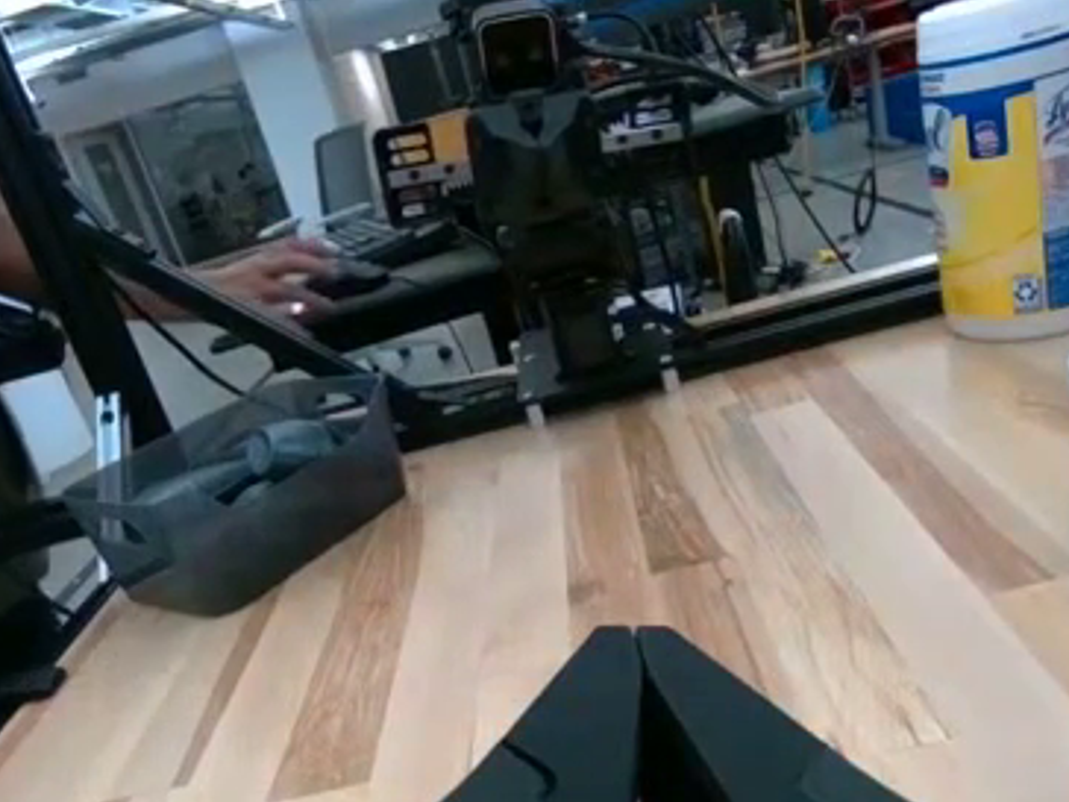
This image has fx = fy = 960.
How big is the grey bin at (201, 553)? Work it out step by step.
Actual size ≈ 20.7 cm
Opposite edges: (109, 568), (393, 426)
Size in the image = √((393 − 109)² + (568 − 426)²) = 318 px
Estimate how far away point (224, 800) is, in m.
0.405
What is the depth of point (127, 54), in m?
4.681
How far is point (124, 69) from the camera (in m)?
4.695
